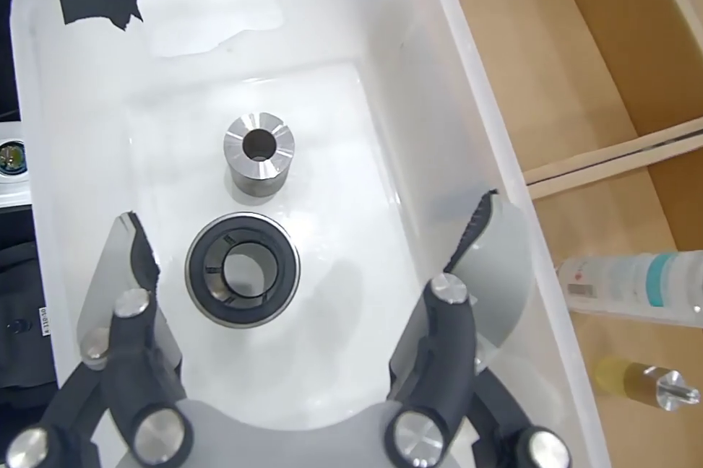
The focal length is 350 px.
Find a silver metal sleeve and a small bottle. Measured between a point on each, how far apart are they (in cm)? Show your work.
Silver metal sleeve: pixel (259, 152), depth ≈ 18.8 cm
Small bottle: pixel (662, 288), depth ≈ 16.4 cm
Offset in the image plane ≈ 22.2 cm
Depth offset = 18.8 − 16.4 = 2.4 cm
Distance = √(offset in the image plane² + depth offset²) = √(22.2² + 2.4²) = 22.3 cm
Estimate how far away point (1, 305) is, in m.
0.482
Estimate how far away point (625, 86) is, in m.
0.268
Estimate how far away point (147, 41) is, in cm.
18.7
